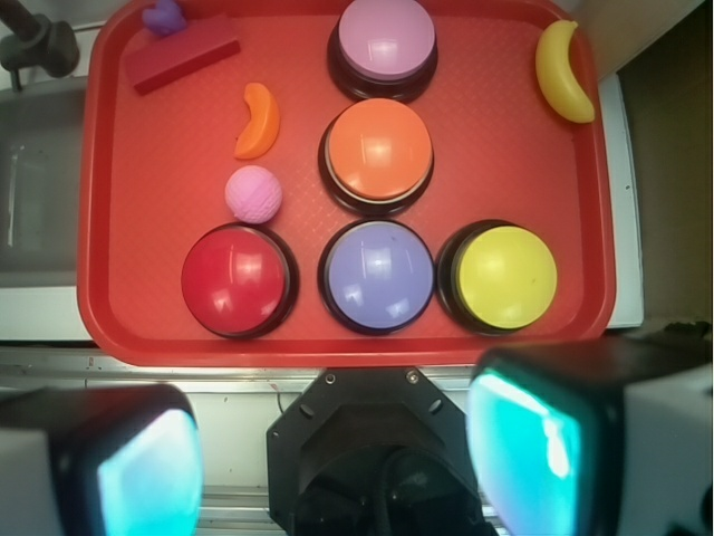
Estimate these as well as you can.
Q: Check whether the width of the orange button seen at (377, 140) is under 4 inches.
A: Yes.
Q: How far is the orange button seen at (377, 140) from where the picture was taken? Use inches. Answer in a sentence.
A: It's about 9.9 inches away.
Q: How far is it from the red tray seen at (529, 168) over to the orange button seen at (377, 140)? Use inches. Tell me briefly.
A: 5.2 inches or so.
